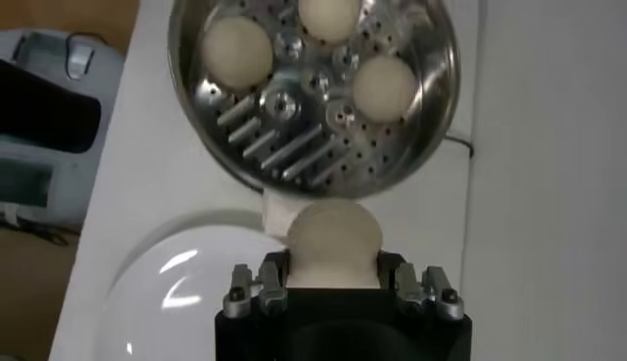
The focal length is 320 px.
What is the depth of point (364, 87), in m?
0.367
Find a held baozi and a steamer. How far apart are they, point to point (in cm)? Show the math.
Held baozi: pixel (331, 242), depth ≈ 21.6 cm
Steamer: pixel (431, 128), depth ≈ 34.8 cm
Offset in the image plane ≈ 15.2 cm
Depth offset = 34.8 − 21.6 = 13.2 cm
Total distance = √(offset in the image plane² + depth offset²) = √(15.2² + 13.2²) = 20.1 cm
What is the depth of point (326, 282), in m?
0.206
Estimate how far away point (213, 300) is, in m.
0.472
